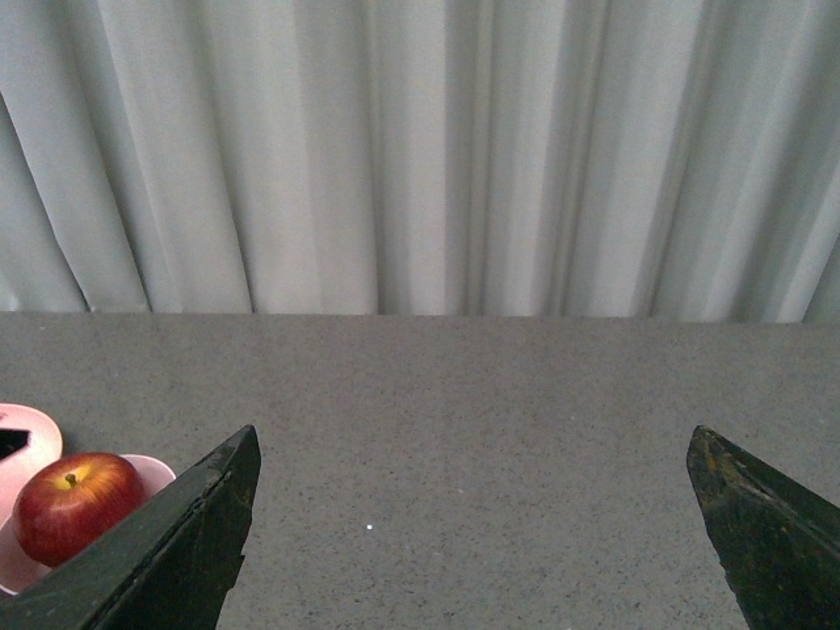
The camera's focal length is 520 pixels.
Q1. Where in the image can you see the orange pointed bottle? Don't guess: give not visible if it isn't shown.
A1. not visible

Q2. With 80 mm more along my pointing direction, would I still be short of the apple seen at <75, 504>? (yes/no)
Don't guess: give not visible if it isn't shown.
A2. Yes.

